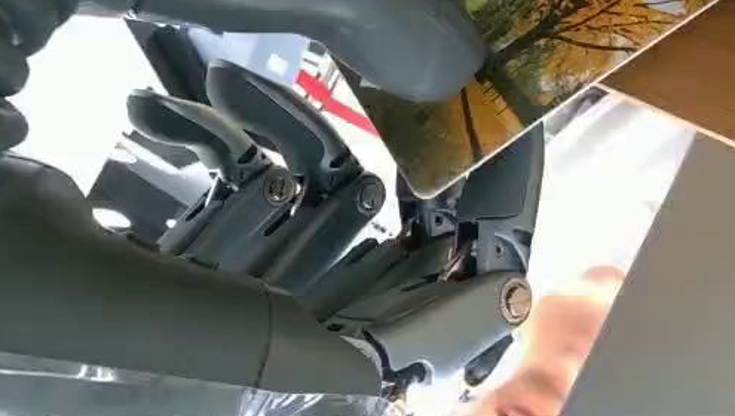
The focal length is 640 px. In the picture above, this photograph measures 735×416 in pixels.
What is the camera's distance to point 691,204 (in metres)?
0.23

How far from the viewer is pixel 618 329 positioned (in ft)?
0.73

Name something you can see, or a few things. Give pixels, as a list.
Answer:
- card (526,20)

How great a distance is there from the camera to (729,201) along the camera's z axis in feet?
0.76

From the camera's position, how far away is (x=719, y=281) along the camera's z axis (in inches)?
8.78

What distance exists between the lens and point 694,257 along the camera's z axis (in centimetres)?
22.8

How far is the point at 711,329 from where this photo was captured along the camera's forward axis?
21.8 cm

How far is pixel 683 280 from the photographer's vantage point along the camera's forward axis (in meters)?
0.23

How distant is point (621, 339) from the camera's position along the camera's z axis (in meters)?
0.22
